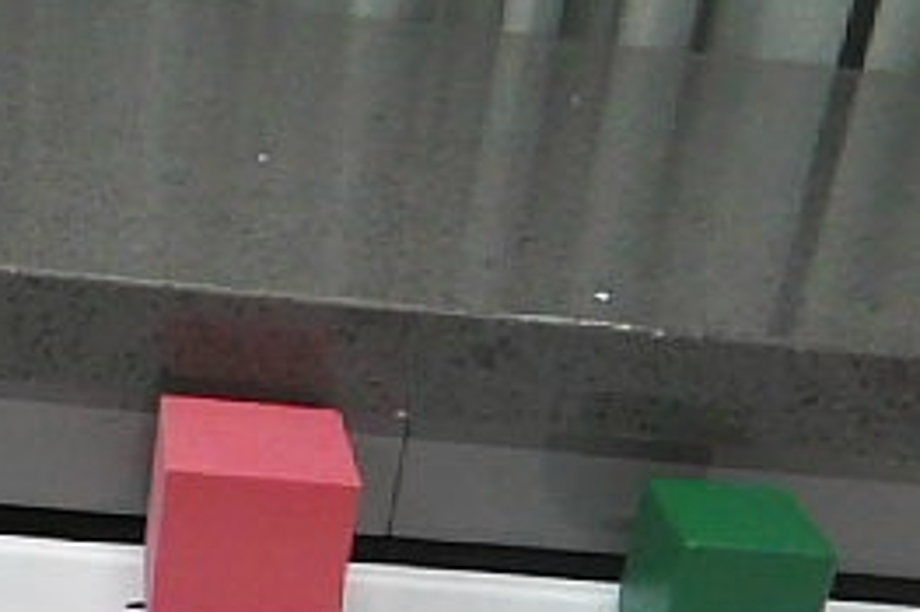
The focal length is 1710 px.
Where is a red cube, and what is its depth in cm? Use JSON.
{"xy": [253, 498], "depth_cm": 50.7}
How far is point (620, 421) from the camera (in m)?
0.580
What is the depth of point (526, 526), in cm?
59.8
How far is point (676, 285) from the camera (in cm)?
61.8
